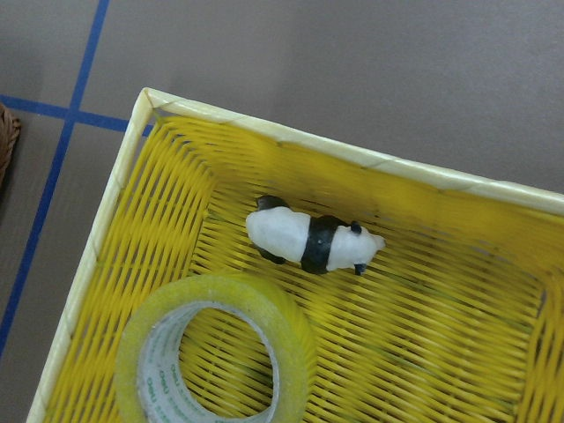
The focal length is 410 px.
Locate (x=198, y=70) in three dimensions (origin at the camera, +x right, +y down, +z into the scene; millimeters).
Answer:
(-61, -102, 298)

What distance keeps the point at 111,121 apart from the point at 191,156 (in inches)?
3.57

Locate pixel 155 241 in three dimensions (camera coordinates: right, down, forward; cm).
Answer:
(-8.1, 2.0, 25.9)

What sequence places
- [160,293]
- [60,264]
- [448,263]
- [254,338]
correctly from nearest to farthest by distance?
[160,293], [448,263], [254,338], [60,264]

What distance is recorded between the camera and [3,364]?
300 mm

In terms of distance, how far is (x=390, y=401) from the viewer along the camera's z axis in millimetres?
239

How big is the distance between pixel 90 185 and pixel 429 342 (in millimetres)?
258

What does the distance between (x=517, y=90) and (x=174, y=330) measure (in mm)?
262

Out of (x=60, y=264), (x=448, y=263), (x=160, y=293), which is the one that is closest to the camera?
(x=160, y=293)

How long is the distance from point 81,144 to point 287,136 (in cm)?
19.0

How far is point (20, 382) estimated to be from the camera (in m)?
0.295

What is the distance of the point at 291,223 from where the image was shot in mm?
224

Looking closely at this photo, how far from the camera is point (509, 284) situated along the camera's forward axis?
0.764 ft

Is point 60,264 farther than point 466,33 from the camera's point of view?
Yes

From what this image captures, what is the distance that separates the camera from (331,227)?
0.220 m

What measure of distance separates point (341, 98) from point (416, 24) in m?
0.070

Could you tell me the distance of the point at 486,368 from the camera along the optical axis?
23.1cm

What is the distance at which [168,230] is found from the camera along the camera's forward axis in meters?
0.265

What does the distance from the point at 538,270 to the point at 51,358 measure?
27.4 cm

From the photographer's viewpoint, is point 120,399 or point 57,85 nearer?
point 120,399

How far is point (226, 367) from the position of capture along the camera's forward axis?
0.869ft

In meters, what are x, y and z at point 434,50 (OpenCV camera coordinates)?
(0.100, -0.105, 0.267)
